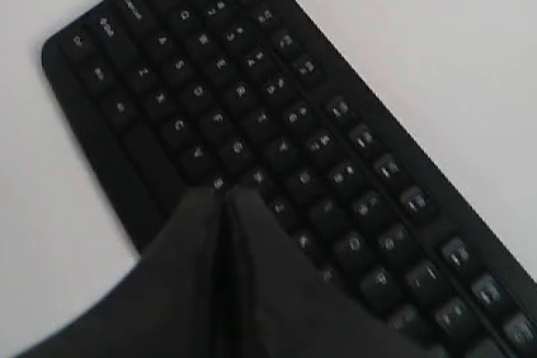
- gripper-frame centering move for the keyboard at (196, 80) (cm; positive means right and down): [-0.8, 4.0]
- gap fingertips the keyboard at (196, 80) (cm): 22.2
